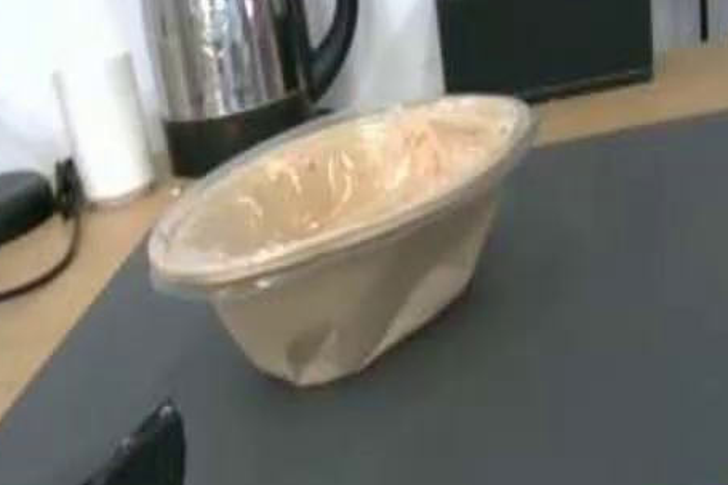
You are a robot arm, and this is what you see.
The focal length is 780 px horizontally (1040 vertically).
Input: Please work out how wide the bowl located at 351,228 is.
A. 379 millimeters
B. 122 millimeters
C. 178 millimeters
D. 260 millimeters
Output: B
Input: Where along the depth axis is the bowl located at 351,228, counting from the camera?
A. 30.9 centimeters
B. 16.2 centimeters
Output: A
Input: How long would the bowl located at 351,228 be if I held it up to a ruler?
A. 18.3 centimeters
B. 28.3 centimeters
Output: A
